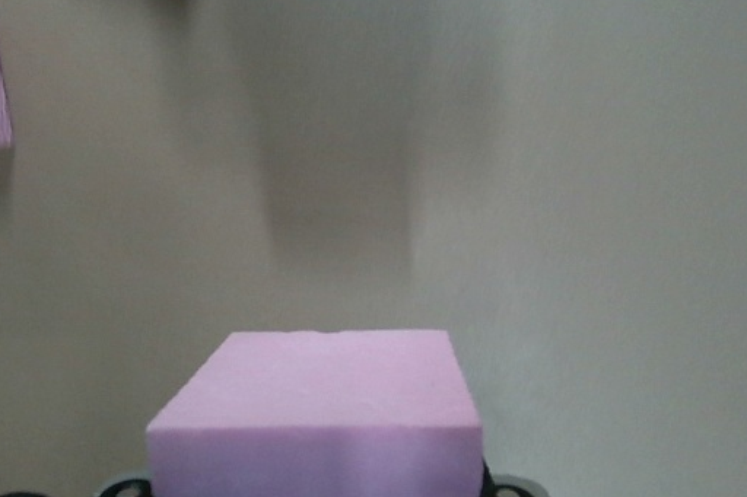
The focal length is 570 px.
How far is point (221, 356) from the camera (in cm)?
15.4
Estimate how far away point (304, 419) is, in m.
0.11
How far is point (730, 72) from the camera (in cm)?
23.3
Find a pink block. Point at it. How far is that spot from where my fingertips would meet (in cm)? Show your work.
Where the fingertips would meet: at (335, 460), depth: about 16.4 cm
Pink block: at (315, 458), depth: about 11.1 cm
Ahead = object depth - fingertip depth = 11.1 - 16.4 = -5.3 cm
Right of the fingertips: about 0.0 cm
Down from the fingertips: about -2.1 cm
Straight-line distance = sqrt(ahead^2 + right^2 + down^2) = sqrt((-5.3)^2 + 0.0^2 + (-2.1)^2) = 5.7 cm
